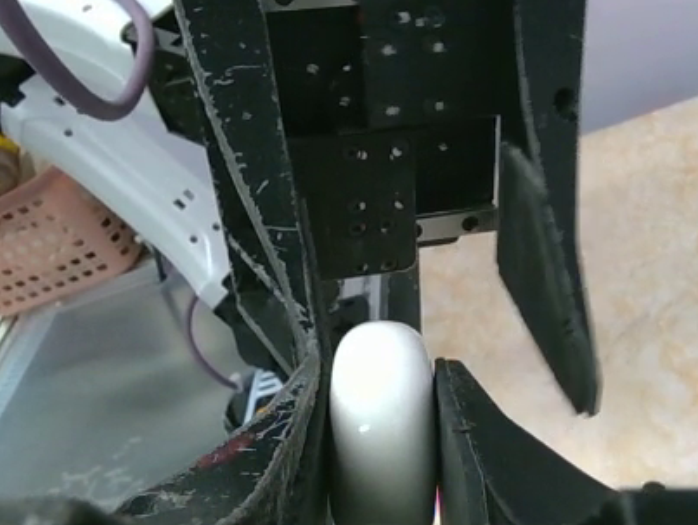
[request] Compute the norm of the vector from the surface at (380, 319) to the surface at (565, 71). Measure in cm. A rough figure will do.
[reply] around 47 centimeters
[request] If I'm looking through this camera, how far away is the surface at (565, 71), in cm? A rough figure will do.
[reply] around 18 centimeters
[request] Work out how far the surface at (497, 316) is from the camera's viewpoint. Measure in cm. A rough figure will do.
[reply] around 57 centimeters
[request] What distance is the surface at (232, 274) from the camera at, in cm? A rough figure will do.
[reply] around 21 centimeters
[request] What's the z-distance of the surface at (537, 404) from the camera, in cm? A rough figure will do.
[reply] around 49 centimeters
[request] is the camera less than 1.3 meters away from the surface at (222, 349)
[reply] yep
